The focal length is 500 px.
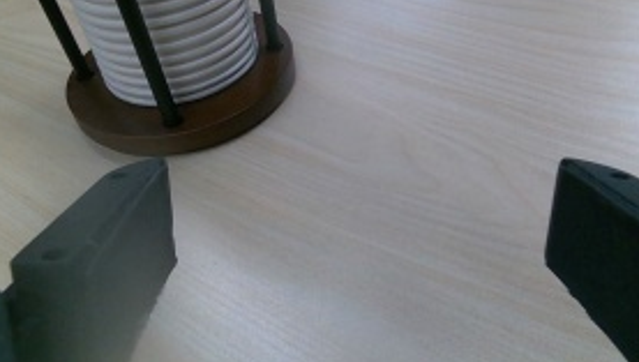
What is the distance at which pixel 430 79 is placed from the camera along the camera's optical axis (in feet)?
0.76

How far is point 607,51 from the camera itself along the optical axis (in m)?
0.23

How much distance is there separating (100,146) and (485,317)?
0.552 ft

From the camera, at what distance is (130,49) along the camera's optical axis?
7.53 inches

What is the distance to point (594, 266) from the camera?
86mm

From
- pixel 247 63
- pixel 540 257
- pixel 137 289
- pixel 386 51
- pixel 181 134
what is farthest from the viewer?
pixel 386 51

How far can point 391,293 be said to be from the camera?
6.27 inches

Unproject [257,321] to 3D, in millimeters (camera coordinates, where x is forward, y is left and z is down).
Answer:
(157, 19, 43)

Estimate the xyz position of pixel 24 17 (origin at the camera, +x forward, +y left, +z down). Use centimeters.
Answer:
(30.2, 18.3, -10.2)

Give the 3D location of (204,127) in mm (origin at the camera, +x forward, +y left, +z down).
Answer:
(201, 47, -22)

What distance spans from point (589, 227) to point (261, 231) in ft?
0.38

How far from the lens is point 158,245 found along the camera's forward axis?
0.305 feet

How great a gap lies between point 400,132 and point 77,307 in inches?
6.30

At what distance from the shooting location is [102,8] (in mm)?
181

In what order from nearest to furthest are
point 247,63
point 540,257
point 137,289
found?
point 137,289, point 540,257, point 247,63

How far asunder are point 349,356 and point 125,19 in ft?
0.43

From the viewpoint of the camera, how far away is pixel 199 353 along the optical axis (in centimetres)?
15.2

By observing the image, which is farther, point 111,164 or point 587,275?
point 111,164

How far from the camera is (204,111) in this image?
207mm

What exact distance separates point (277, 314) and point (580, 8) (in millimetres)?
225

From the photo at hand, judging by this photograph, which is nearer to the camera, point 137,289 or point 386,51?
point 137,289

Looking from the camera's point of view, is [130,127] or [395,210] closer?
[395,210]

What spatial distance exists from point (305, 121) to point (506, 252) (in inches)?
3.85
